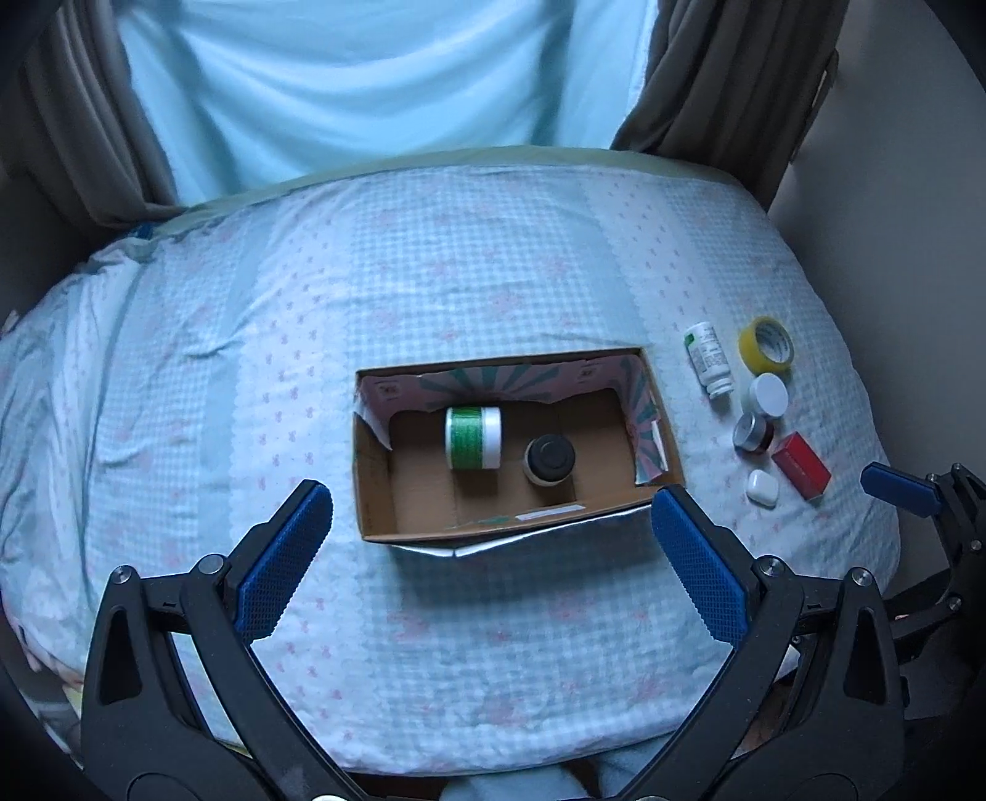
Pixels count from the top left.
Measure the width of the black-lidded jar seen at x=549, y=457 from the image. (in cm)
5.3 cm
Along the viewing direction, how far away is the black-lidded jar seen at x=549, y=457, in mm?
372 mm
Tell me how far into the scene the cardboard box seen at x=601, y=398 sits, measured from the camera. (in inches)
17.6 in
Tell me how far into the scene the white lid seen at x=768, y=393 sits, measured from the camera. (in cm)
42.0 cm
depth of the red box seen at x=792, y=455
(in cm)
38.6 cm
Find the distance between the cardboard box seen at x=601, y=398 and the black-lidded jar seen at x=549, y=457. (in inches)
4.6 in
